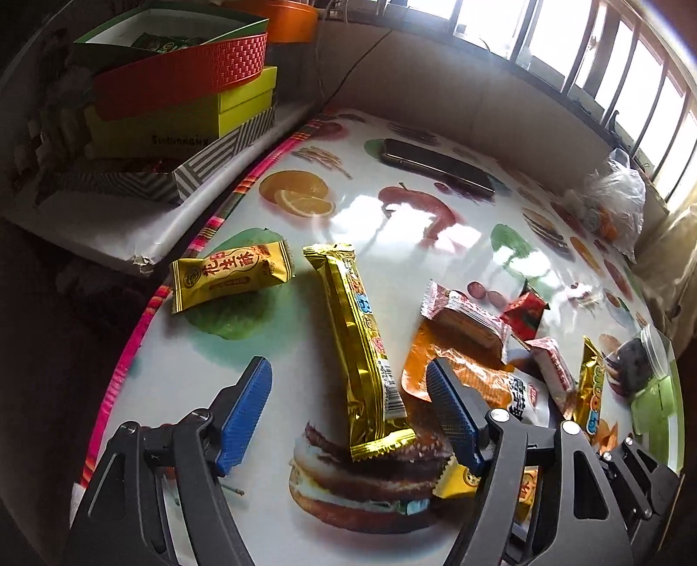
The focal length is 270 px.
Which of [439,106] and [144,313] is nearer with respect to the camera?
[144,313]

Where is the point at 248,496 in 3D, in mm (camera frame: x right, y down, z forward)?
(-48, 99, 96)

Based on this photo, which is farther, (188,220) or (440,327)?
(188,220)

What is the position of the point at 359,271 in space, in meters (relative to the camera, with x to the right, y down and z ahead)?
(0.009, -0.016, 0.189)

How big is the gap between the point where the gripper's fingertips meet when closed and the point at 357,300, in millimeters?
35

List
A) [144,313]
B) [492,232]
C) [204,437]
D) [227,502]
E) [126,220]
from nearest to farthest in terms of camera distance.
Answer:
[204,437]
[227,502]
[144,313]
[126,220]
[492,232]

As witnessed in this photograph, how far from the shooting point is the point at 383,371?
125 millimetres

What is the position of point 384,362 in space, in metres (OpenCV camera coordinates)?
(0.019, 0.034, 0.129)

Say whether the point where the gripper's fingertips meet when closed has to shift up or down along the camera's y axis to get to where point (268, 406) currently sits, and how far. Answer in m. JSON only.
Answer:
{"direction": "down", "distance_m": 0.024}

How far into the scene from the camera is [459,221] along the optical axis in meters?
0.254

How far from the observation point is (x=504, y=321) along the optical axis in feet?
0.609

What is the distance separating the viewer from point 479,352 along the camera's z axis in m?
0.162

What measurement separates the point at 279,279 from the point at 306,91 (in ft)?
1.507

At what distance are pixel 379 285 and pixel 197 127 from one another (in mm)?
252

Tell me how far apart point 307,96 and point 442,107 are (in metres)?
0.265

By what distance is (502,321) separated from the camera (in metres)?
0.170

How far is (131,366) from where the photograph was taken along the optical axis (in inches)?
4.63

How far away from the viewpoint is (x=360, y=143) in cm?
32.4

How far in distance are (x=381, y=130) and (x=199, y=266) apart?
37.1 cm

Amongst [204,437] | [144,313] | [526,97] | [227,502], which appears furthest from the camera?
[526,97]

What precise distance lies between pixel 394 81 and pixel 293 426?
54.9 centimetres

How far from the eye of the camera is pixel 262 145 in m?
0.312

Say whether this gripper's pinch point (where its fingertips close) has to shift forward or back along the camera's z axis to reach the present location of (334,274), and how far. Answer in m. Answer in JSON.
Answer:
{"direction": "forward", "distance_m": 0.025}

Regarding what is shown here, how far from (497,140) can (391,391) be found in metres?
0.561

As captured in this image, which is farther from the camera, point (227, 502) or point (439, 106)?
point (439, 106)

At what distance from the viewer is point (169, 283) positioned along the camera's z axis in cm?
15.7

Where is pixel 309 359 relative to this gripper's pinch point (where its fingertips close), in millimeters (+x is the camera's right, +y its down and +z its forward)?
(-20, 2, 15)
